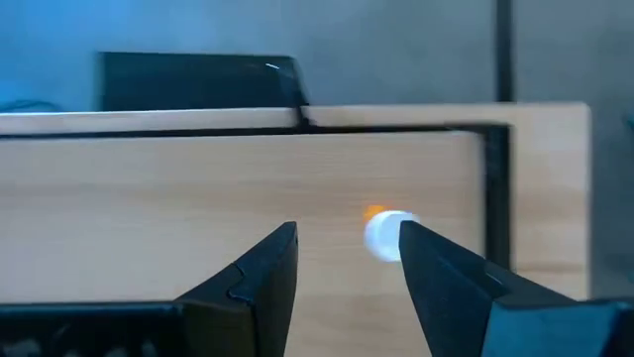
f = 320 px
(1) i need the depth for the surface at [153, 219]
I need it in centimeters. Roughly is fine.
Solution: 24 centimeters
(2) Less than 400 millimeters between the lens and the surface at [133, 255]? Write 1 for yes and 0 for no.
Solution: 1
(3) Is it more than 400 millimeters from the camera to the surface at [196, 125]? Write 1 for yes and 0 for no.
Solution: 0
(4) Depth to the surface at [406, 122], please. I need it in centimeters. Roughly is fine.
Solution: 24 centimeters
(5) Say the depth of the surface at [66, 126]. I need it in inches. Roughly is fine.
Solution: 10 inches
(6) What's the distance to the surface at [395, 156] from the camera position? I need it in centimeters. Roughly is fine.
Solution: 24 centimeters
